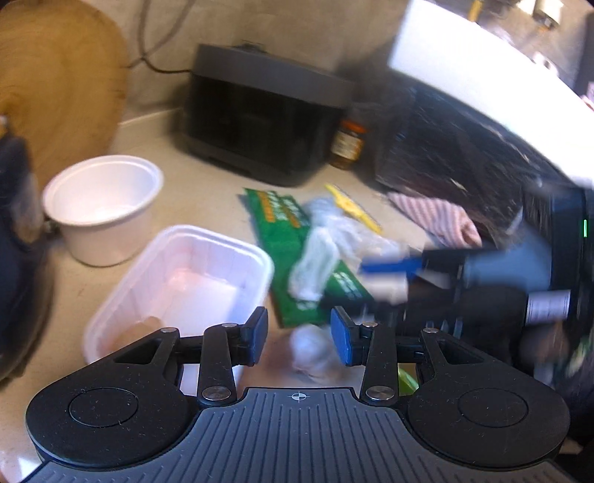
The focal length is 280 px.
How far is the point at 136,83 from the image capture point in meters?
0.433

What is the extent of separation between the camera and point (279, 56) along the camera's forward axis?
630 millimetres

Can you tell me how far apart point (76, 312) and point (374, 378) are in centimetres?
28.2

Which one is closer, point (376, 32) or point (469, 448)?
point (469, 448)

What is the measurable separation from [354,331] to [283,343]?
0.173 metres

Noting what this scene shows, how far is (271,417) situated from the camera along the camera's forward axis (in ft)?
0.174

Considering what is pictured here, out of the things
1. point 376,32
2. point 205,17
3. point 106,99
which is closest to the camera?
point 106,99

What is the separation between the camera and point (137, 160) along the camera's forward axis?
0.304 metres

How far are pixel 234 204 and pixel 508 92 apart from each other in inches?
22.26

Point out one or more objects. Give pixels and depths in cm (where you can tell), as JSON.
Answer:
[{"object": "small jar", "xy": [349, 143], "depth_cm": 63.0}, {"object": "dark grey appliance", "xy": [264, 112], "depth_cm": 42.5}, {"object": "wooden board", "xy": [56, 86]}, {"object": "crumpled white wad", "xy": [310, 347], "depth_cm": 24.4}, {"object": "white round cup", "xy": [102, 208], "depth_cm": 30.3}, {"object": "rectangular white tray", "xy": [186, 282], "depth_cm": 28.4}]

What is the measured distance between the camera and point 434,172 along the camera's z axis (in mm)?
537

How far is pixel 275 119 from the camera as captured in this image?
0.430m

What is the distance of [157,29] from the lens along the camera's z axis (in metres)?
0.390

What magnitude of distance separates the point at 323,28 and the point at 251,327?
74.4cm

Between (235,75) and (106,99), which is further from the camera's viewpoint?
(235,75)

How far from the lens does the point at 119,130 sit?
0.447 m

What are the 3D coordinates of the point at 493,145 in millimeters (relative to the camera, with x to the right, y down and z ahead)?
(399, -200, 440)

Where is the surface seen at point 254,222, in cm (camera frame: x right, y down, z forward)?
(-6.2, -3.2, 40.6)
